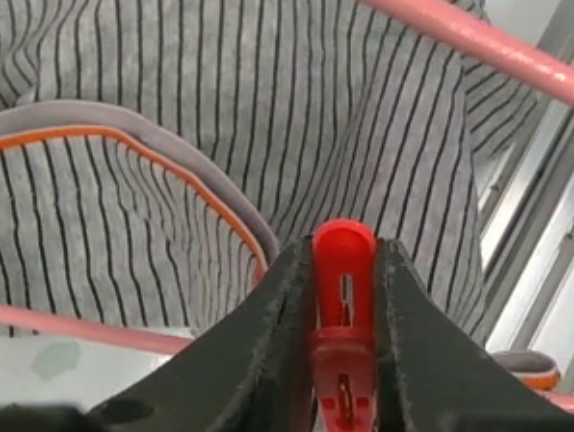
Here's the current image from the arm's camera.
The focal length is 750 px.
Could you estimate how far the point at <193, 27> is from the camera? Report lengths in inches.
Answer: Roughly 9.6 inches
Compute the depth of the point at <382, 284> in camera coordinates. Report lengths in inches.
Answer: Roughly 4.7 inches
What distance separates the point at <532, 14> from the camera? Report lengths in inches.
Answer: Roughly 11.0 inches
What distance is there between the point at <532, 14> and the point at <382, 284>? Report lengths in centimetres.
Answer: Roughly 20.1 centimetres
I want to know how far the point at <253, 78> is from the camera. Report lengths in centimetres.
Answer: Roughly 24.9 centimetres
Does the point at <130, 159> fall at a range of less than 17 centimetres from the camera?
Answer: No
